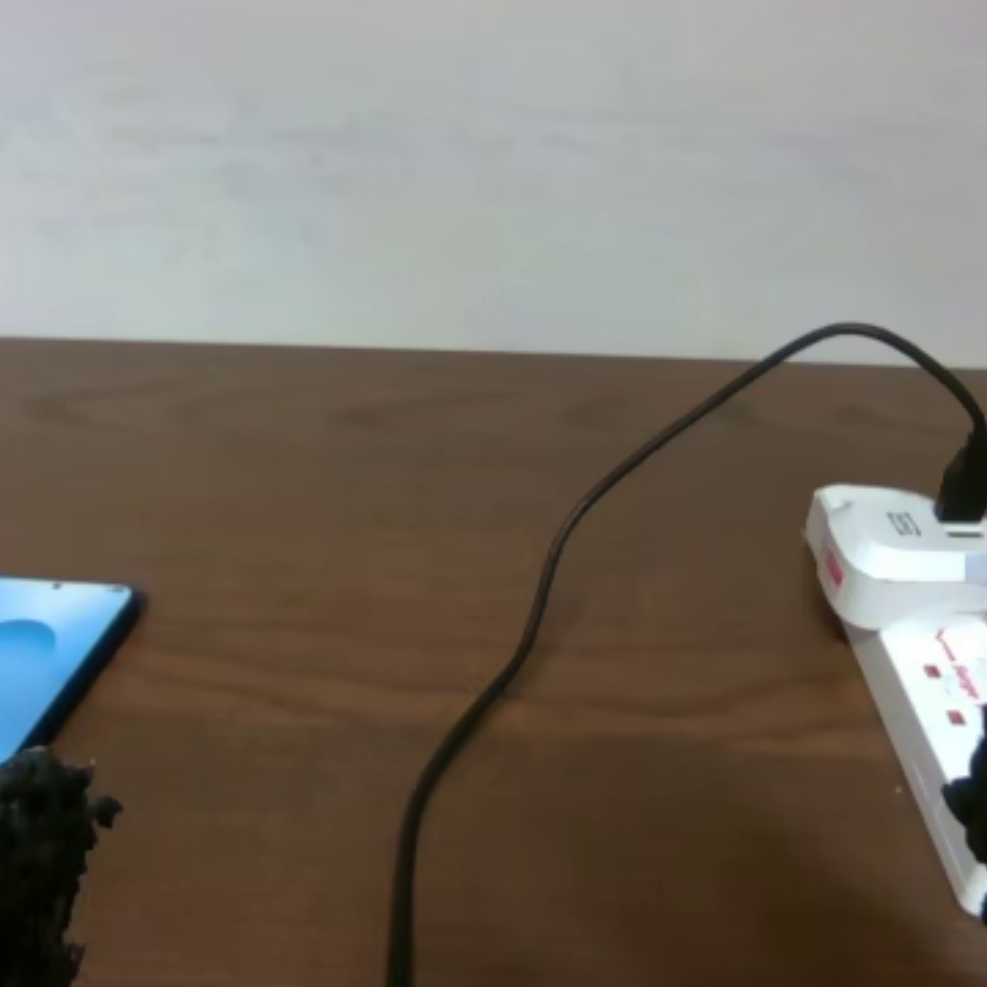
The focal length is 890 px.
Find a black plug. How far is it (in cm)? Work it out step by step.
Location: (963, 494)
Edges: (955, 522), (984, 434)
Size in pixels = √((984 - 955)² + (522 - 434)²) = 93 px
Actual size ≈ 3.4 cm
Depth = focal length × actual size / size in pixels = 890 × 3.4 / 93 = 32.5 cm
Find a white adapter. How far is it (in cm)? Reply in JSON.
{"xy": [922, 577], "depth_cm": 31.6}
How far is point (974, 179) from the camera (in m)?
0.528
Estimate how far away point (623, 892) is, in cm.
26.7
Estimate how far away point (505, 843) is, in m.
0.281
